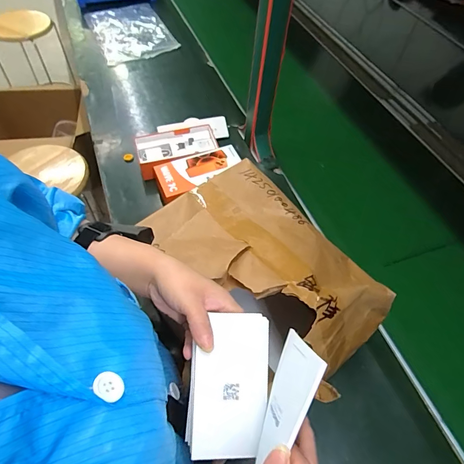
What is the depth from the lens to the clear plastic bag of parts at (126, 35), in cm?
115.6
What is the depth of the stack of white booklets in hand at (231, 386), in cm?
31.6
